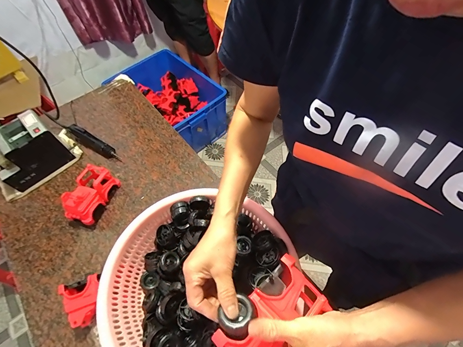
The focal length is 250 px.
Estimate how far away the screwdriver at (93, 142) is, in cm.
83.3
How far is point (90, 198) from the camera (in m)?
0.65
